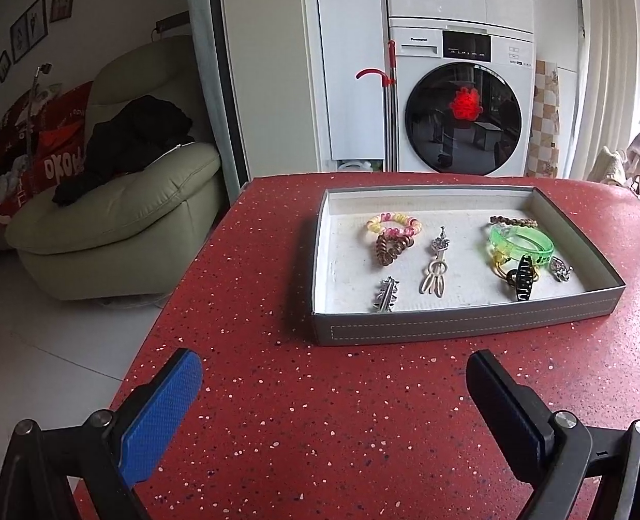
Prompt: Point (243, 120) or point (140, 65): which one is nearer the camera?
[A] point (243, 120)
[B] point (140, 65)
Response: A

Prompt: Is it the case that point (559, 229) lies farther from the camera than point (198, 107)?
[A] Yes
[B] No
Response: B

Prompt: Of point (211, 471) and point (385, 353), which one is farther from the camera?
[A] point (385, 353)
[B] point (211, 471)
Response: A

